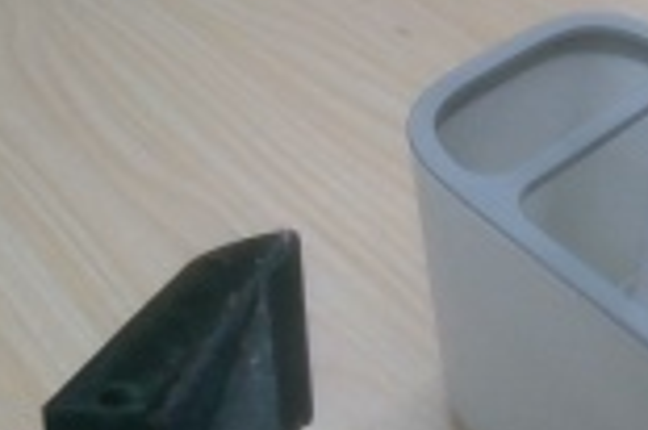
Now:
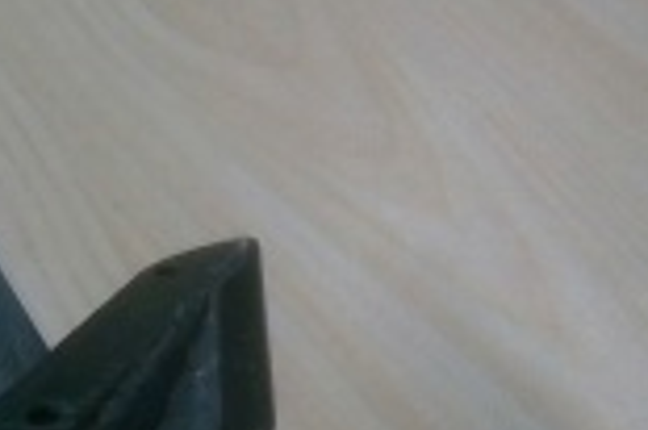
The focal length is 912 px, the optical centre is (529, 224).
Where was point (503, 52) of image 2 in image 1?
out of view
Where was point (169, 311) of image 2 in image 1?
on the gripper
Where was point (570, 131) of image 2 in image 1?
out of view
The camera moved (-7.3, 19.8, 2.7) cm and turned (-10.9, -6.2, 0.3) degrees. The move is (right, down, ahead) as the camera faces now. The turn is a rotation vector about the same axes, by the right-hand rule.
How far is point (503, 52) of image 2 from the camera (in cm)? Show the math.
Match in image 1: out of view, so can't triangulate
Depth ≈ 17.5 cm
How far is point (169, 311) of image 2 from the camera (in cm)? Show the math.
Match in image 1: it moves with the camera, so can't triangulate
Depth ≈ 7.9 cm
